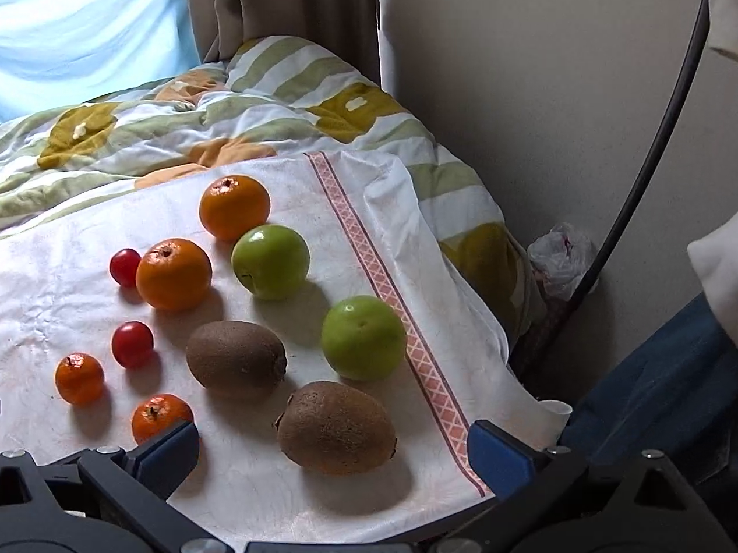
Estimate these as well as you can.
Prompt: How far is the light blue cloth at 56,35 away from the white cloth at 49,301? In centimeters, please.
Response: 143.3cm

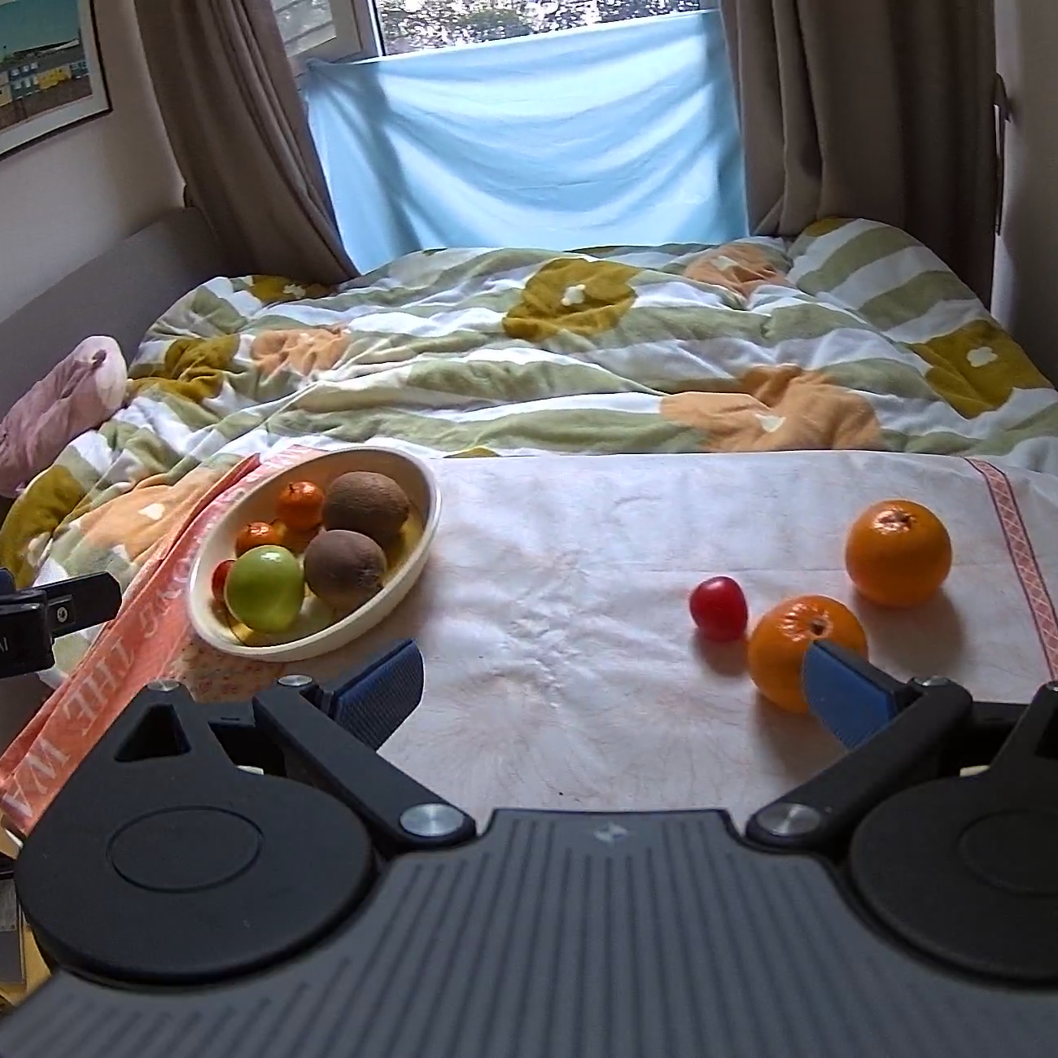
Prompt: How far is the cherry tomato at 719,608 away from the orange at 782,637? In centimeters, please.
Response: 4.9cm

